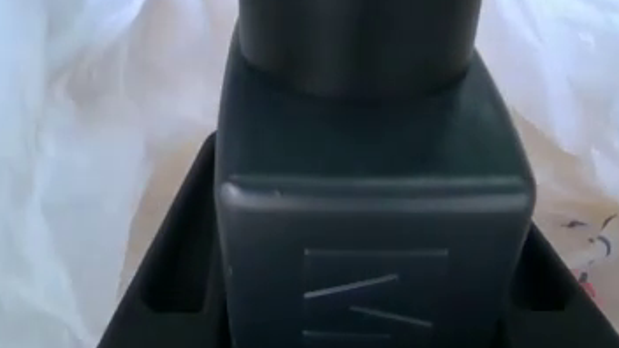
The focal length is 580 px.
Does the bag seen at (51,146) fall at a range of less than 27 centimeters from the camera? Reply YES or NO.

YES

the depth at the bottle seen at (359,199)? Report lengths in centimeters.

It's roughly 6.0 centimeters from the lens.

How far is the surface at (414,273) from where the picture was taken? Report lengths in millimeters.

Roughly 66 millimeters.

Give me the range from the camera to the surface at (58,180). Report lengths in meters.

I'd estimate 0.142 meters.

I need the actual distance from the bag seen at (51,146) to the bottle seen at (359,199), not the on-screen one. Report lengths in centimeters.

Close to 10.7 centimeters.

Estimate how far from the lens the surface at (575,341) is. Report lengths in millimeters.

The surface at (575,341) sits about 77 millimeters away.

